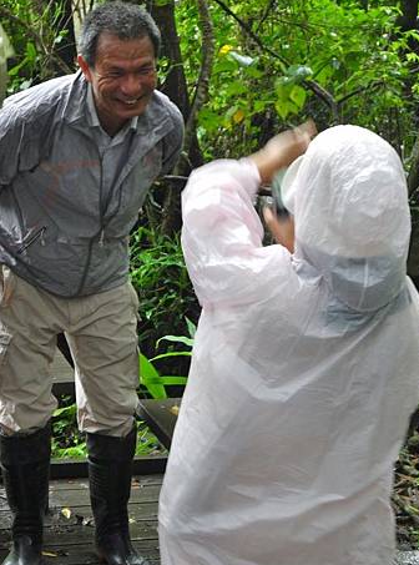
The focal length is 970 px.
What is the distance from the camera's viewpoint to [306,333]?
2.06 metres

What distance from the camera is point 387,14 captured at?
21.6ft

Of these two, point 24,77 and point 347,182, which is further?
point 24,77

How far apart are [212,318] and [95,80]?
1.04 meters

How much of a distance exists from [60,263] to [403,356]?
1.35 m

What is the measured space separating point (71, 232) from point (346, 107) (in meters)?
3.22

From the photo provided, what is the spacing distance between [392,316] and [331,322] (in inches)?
5.3

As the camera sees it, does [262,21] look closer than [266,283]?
No

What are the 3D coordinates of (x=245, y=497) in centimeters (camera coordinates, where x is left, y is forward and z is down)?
(-8, 213, 47)

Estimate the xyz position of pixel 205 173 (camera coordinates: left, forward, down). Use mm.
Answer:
(10, 2298, -257)

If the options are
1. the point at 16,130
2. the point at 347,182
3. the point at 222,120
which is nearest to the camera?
the point at 347,182

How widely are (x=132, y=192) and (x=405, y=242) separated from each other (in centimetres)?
129

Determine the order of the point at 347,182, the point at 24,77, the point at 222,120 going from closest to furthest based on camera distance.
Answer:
1. the point at 347,182
2. the point at 222,120
3. the point at 24,77

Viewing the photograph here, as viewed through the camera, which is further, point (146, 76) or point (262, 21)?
point (262, 21)

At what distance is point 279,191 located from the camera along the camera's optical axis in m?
2.35

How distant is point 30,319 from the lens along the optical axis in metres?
3.14

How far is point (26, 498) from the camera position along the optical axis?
328cm

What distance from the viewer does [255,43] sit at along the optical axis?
18.4 ft

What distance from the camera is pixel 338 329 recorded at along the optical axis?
81.1 inches

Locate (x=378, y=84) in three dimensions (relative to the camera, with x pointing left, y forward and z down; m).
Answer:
(-0.96, 5.48, -1.12)

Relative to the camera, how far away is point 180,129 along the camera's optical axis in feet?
10.6

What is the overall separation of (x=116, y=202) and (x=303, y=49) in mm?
2791

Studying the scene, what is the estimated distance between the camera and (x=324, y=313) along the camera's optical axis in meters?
2.06
